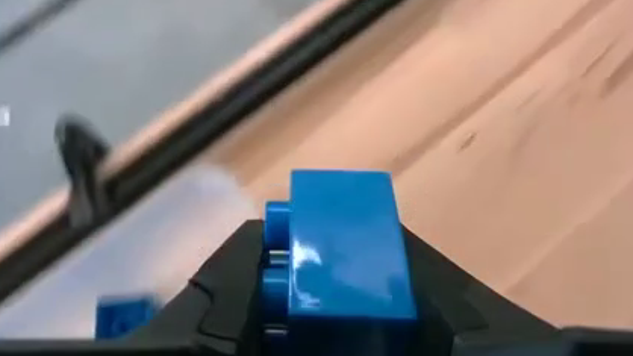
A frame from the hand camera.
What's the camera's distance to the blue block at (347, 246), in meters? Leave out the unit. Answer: 0.082
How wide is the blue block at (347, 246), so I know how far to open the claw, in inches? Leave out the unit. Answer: 0.8
